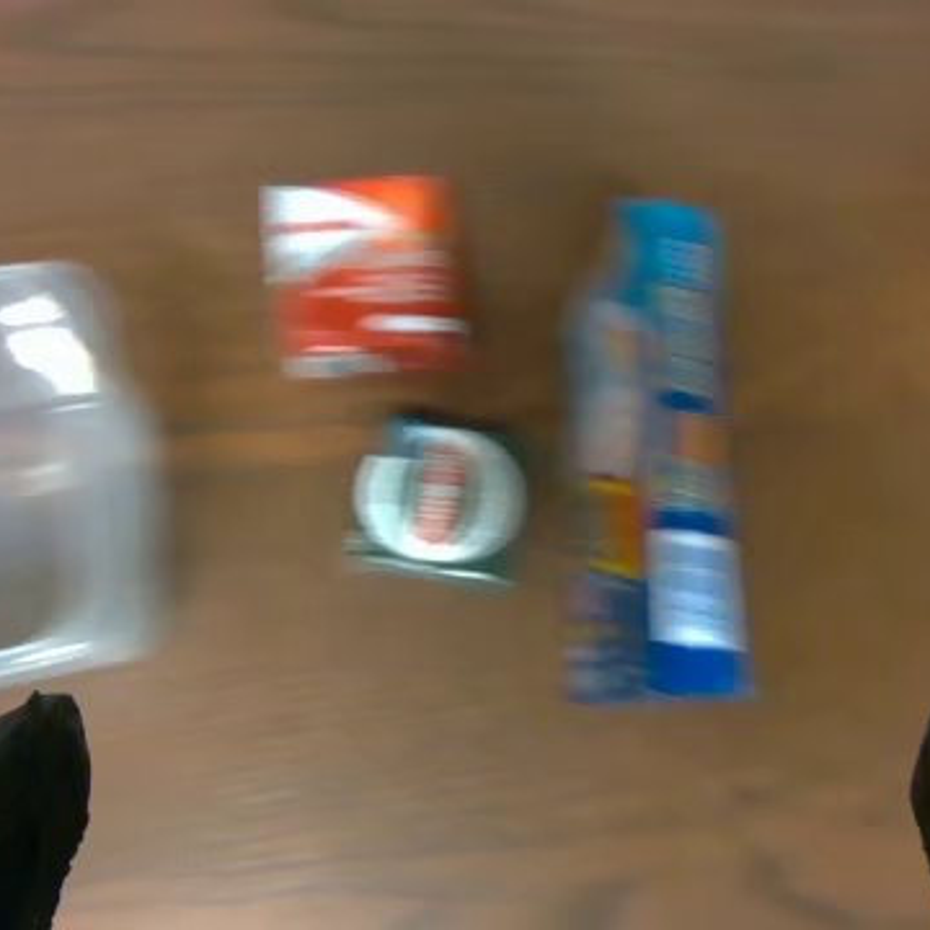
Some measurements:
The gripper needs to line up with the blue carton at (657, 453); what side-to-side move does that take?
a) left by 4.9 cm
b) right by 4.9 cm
b
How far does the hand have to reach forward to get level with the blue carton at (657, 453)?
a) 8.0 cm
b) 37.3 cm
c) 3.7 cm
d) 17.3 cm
d
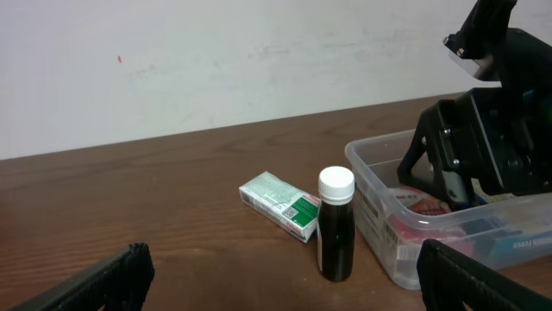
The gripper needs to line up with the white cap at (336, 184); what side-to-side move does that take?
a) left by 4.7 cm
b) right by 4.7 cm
b
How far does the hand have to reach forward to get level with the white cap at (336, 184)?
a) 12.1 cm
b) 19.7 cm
a
